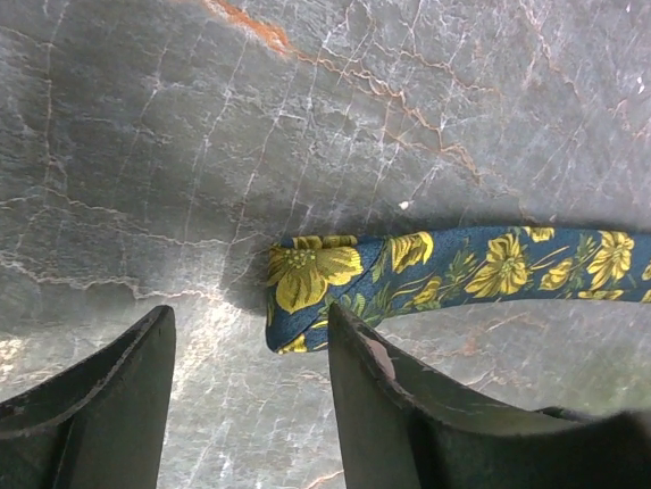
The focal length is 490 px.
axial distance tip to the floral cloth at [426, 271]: 3.4 centimeters
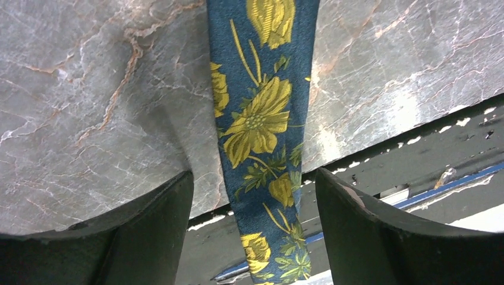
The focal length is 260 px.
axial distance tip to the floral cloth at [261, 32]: 1.2 centimeters
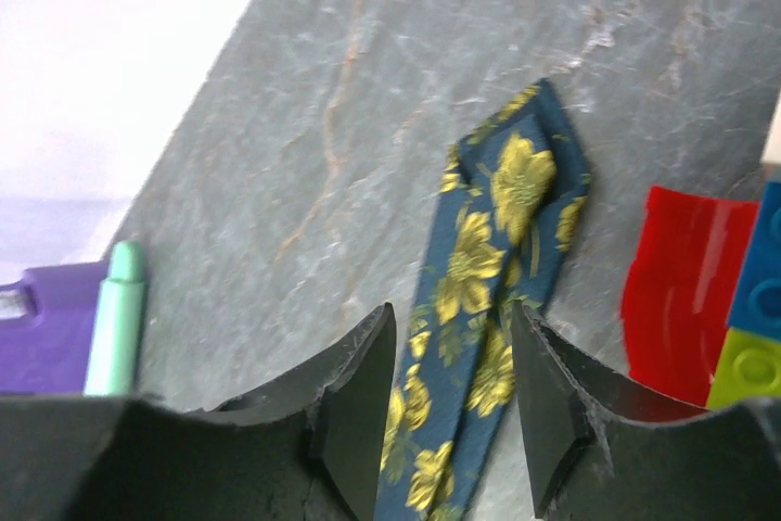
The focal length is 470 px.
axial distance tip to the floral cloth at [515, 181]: 5.9 centimeters
